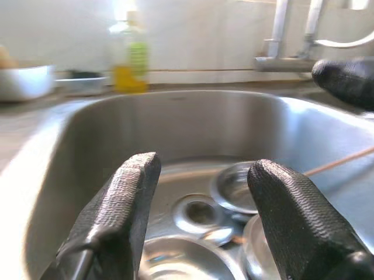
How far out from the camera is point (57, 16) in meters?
0.44

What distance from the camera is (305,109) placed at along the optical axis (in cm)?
46.9

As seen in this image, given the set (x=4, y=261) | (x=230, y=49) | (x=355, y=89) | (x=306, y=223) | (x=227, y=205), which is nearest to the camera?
(x=306, y=223)

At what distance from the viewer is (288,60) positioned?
512 mm

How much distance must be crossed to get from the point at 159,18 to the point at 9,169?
41.8cm

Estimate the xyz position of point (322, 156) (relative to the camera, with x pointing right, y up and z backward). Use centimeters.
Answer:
(24.6, -3.3, -43.5)

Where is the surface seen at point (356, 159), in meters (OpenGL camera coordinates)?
(0.268, -0.034, -0.377)

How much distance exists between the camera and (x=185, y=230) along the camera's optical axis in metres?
0.42

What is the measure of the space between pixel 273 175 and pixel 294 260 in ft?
0.09

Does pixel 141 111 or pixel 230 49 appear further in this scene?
pixel 230 49

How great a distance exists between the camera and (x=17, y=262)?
12.3cm

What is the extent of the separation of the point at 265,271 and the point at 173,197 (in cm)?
23.9

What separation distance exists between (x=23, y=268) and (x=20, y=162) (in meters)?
0.12

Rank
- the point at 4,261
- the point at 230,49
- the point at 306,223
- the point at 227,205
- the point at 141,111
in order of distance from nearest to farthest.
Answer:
1. the point at 306,223
2. the point at 4,261
3. the point at 227,205
4. the point at 141,111
5. the point at 230,49

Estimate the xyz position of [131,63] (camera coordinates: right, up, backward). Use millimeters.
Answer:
(-110, 144, -449)

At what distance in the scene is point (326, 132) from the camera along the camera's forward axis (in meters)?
0.43

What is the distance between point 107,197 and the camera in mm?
64

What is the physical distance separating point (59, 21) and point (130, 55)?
14.7cm

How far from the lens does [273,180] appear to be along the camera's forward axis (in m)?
0.08

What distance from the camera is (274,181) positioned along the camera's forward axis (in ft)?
0.27

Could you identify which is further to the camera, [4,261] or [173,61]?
[173,61]

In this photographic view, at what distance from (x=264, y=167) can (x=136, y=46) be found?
16.39 inches

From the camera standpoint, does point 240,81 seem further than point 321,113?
Yes
